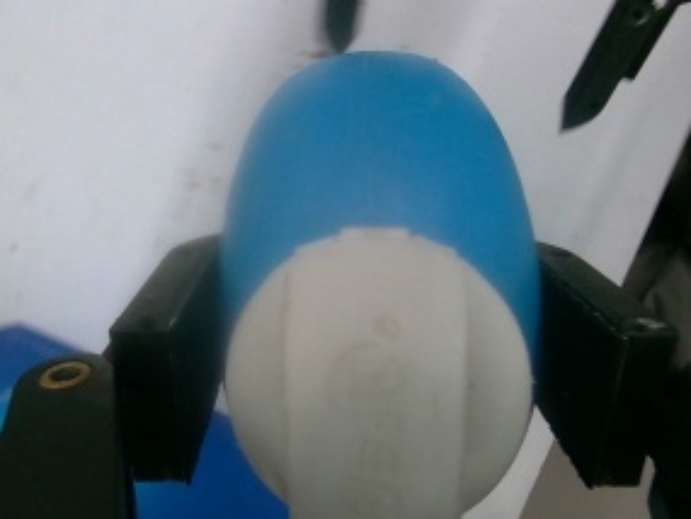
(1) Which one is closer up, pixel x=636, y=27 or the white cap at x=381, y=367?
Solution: white cap at x=381, y=367
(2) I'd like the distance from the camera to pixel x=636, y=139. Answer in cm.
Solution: 35
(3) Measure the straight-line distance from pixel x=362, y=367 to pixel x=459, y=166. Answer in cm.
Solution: 4
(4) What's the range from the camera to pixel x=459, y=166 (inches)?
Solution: 3
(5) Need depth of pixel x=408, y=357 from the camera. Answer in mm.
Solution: 61
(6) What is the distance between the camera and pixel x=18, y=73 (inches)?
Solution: 15
